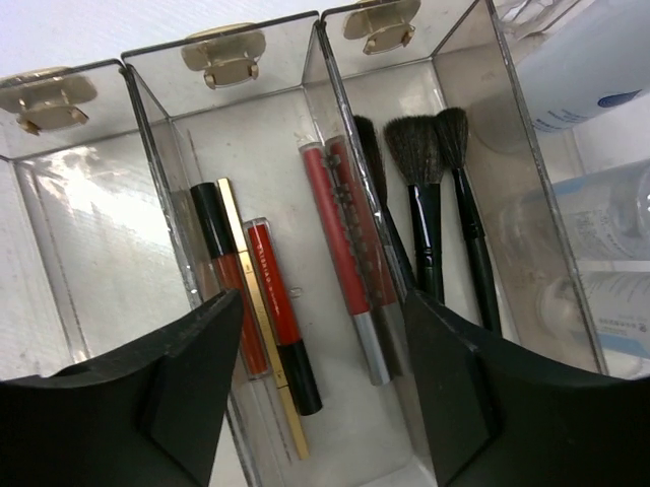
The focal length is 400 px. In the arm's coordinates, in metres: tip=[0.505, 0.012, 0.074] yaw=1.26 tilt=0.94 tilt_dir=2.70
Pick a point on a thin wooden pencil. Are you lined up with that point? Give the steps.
Thin wooden pencil: at (275, 353)
Where the gripper would land if lowered vertically: (301, 289)
Error right in the image: about -0.014 m
Error up in the image: about -0.033 m
Image right, in the arm's axes = (cos(yaw), sin(yaw)) = (cos(1.26), sin(1.26)) = (0.306, 0.952)
Image up, in the arm's axes = (-sin(yaw), cos(yaw)) = (-0.952, 0.306)
Move = error right * image right + error up * image up = -0.014 * (0.306, 0.952) + (-0.033) * (-0.952, 0.306) = (0.027, -0.023) m
Goal = tip + move = (0.505, 0.012) + (0.027, -0.023) = (0.532, -0.011) m
Distance to move = sqrt(0.027^2 + (-0.023)^2) = 0.035 m
Lined up (within 0.02 m)? 0.035 >= 0.02, so no
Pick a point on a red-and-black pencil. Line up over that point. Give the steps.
Red-and-black pencil: at (282, 317)
Where the gripper would land if lowered vertically: (301, 289)
Error right in the image: about -0.010 m
Error up in the image: about -0.014 m
Image right, in the arm's axes = (cos(yaw), sin(yaw)) = (cos(1.26), sin(1.26)) = (0.306, 0.952)
Image up, in the arm's axes = (-sin(yaw), cos(yaw)) = (-0.952, 0.306)
Move = error right * image right + error up * image up = -0.010 * (0.306, 0.952) + (-0.014) * (-0.952, 0.306) = (0.010, -0.014) m
Goal = tip + move = (0.505, 0.012) + (0.010, -0.014) = (0.515, -0.002) m
Distance to move = sqrt(0.010^2 + (-0.014)^2) = 0.017 m
Lined up already (within 0.02 m)? 0.017 < 0.02, so yes
